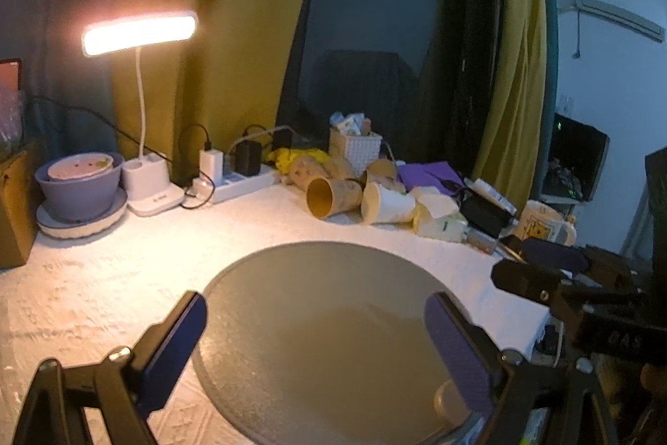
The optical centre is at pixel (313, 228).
<question>What are the coordinates, in cm, of the brown paper cup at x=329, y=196 in a camera-centered frame with axes x right, y up, z backward?</question>
<answer>2.9, 3.8, -51.5</answer>
